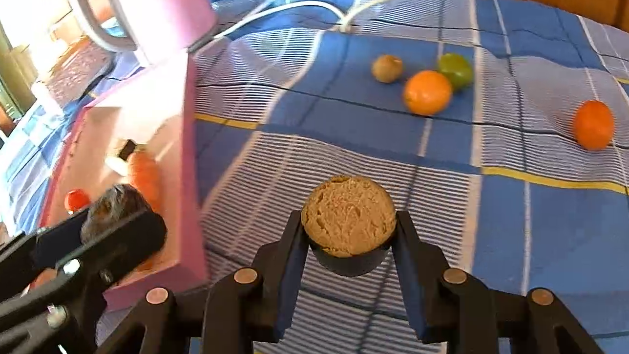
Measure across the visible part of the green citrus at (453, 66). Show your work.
True size ≈ 3.5 cm
Edge pixels: (443, 53), (469, 86)
Size in the image = √((469 - 443)² + (86 - 53)²) = 42 px
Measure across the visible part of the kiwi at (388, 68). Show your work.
True size ≈ 2.8 cm
Edge pixels: (371, 65), (402, 72)
Size in the image = √((402 - 371)² + (72 - 65)²) = 32 px
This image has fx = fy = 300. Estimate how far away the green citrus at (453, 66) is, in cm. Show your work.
Depth = focal length × true size / size in the image = 300 × 3.5 / 42 = 25.0 cm
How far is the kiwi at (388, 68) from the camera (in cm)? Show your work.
Depth = focal length × true size / size in the image = 300 × 2.8 / 32 = 26.2 cm
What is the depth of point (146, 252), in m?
0.096
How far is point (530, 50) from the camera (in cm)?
27.3
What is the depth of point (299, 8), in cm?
41.7
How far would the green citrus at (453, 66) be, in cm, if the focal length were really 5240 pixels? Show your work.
Depth = focal length × true size / size in the image = 5240 × 3.5 / 42 = 436.7 cm
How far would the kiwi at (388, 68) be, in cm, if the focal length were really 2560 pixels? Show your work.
Depth = focal length × true size / size in the image = 2560 × 2.8 / 32 = 224.0 cm
